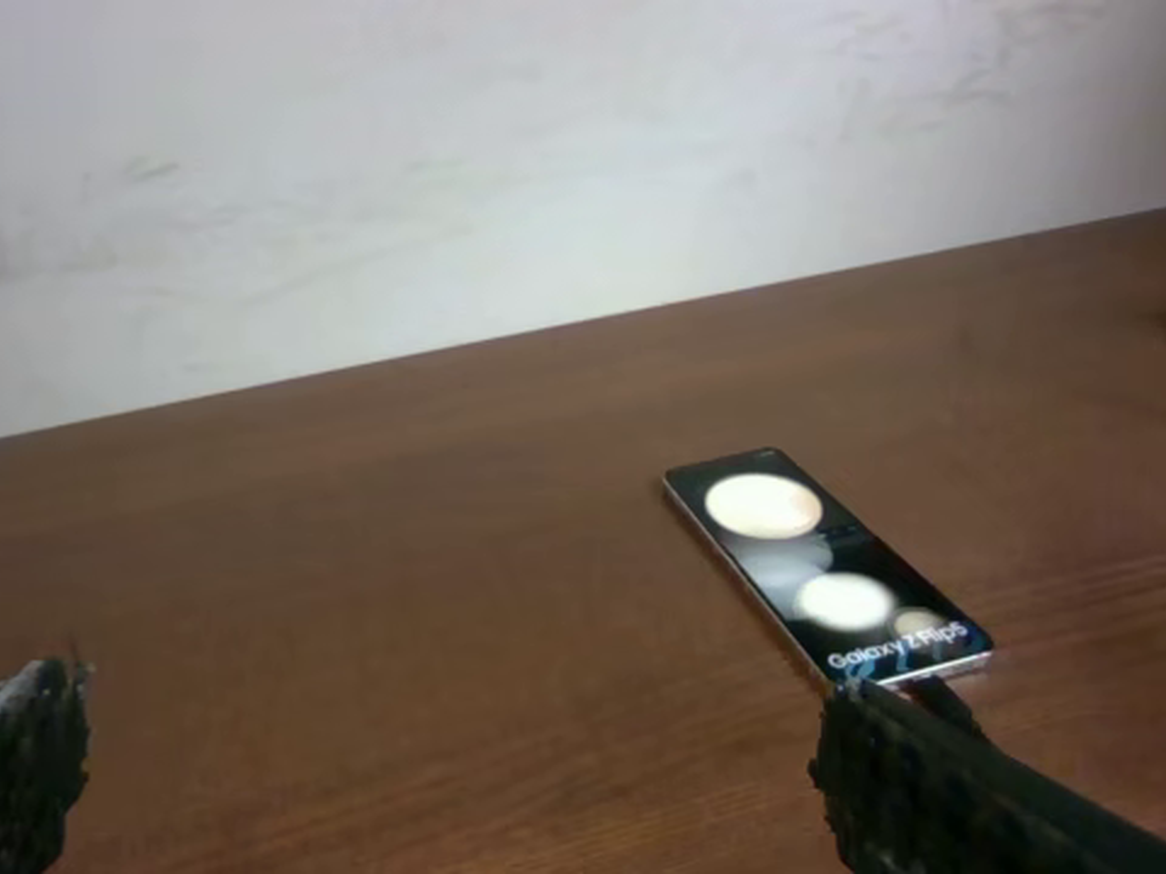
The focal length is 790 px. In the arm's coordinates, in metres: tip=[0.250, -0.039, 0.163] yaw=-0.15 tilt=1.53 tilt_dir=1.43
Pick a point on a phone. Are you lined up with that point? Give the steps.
Phone: pixel (880, 630)
Spot straight below the gripper: below the picture
Error right in the picture ≈ 0.149 m
Error up in the picture ≈ 0.177 m
Picture right, in the arm's axes = (cos(yaw), sin(yaw)) = (cos(-0.15), sin(-0.15)) = (0.989, -0.149)
Picture up, in the arm's axes = (-sin(yaw), cos(yaw)) = (0.149, 0.989)
Move = error right · picture right + error up · picture up = 0.149 · (0.989, -0.149) + 0.177 · (0.149, 0.989) = (0.174, 0.153) m
Target = tip + move = (0.250, -0.039) + (0.174, 0.153) = (0.424, 0.114) m
Length of the move = √(0.174² + 0.153²) = 0.232 m
Lined up (within 0.02 m)? 0.232 ≥ 0.02, so no
